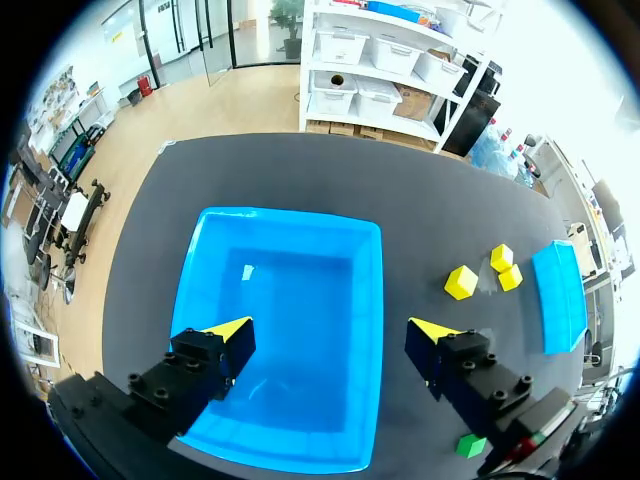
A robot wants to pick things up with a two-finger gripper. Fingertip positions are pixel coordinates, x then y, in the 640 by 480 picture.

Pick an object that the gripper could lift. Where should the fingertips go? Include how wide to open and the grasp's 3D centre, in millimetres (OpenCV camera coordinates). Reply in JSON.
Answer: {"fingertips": [[442, 263], [473, 303]], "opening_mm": 77, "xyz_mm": [176, 54, 244]}

